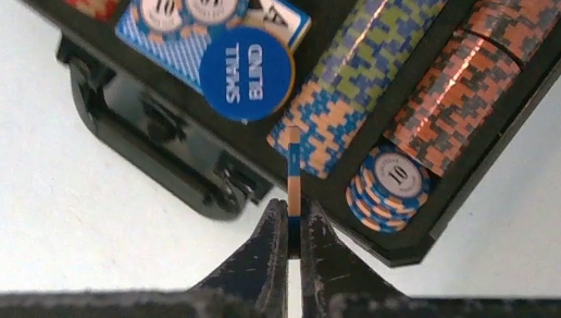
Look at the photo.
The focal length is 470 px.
What's the additional depth of the spot at <139, 131> compared with the spot at <410, 7> in inches? Answer: 3.5
Checking: how far is the spot at <208, 155> from my camera right now in inches? Answer: 11.7
How far would I have to move to get from the spot at <148, 281> to the spot at <349, 3> in a straight line in inches? Answer: 9.2
How much more distant than the spot at <349, 3> is the spot at <148, 281> in inches? Answer: 3.7
Guess how far the spot at <92, 136> is from the lens. Measure in inches. Answer: 13.3
Say how far the spot at <92, 136> is from the spot at <410, 7>. Measure in inches. Answer: 9.2
